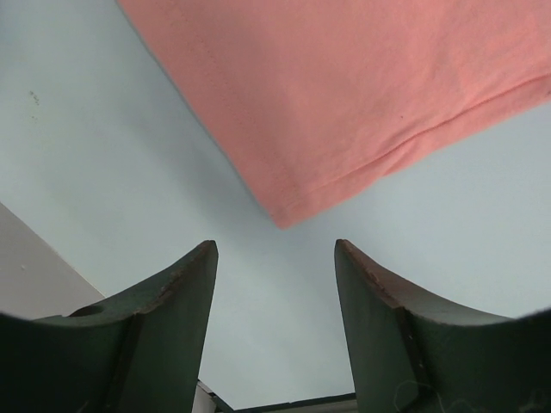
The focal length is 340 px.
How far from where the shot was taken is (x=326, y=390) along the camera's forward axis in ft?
0.980

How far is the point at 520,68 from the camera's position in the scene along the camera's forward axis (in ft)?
0.459

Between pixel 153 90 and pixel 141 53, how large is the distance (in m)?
0.018

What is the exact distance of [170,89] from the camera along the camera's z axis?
0.176m

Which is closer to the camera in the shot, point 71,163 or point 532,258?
point 532,258

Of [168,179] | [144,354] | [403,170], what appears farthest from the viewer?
[168,179]

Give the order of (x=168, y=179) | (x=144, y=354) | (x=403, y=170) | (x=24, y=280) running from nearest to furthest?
(x=144, y=354)
(x=403, y=170)
(x=168, y=179)
(x=24, y=280)

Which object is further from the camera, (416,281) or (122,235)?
(122,235)

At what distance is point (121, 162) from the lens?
208 mm

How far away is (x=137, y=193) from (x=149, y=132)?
4.6cm

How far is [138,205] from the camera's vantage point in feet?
0.736

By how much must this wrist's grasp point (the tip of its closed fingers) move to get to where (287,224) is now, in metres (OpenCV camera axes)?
(0.008, -0.009, 0.056)

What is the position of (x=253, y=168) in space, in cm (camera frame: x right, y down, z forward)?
(-1.4, -2.3, 19.0)

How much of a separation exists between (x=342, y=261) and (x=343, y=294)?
0.014m

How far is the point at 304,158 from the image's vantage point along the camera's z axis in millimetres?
181

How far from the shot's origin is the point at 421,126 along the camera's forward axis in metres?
0.160

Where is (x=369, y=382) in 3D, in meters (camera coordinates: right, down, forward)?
(0.027, 0.051, 0.098)

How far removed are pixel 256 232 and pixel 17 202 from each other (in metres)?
0.185

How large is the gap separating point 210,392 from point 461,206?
325 mm

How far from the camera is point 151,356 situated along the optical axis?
76 millimetres

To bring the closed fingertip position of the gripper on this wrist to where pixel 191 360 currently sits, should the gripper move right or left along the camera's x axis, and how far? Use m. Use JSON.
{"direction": "left", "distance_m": 0.027}

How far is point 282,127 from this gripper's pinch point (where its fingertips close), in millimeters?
65

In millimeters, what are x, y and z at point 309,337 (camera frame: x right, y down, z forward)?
(24, 101, 263)

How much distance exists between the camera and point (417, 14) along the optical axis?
136 millimetres

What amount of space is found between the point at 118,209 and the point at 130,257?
1.75 inches

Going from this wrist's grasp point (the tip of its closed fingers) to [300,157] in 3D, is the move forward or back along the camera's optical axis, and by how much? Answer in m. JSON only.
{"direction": "forward", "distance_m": 0.031}

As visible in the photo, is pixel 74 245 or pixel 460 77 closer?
pixel 460 77
